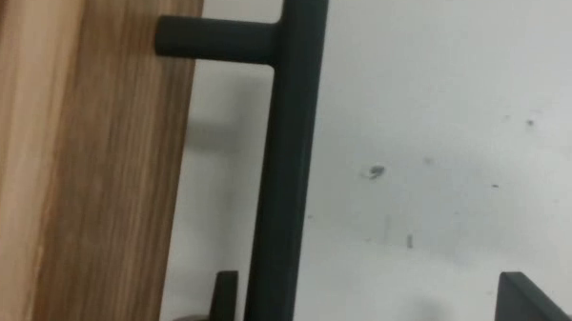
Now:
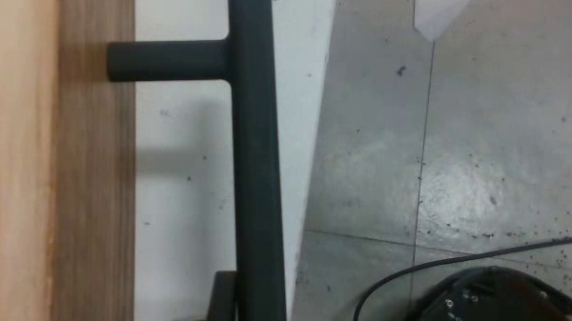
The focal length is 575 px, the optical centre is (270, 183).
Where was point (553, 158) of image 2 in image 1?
out of view
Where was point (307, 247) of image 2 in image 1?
out of view
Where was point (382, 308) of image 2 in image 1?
out of view
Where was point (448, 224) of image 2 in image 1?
out of view
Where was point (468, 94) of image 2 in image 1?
out of view
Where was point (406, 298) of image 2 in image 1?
out of view
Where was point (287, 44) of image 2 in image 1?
out of view
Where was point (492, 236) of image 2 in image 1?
out of view
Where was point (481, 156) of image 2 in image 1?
out of view
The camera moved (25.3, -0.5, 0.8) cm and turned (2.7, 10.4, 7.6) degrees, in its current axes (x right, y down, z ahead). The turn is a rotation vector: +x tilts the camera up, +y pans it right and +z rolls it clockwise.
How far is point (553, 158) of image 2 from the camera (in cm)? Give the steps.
Same point in image 1: out of view, so can't triangulate
Estimated depth: about 85.6 cm
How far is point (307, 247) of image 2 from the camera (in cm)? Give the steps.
Same point in image 1: out of view, so can't triangulate
Estimated depth: about 81.8 cm
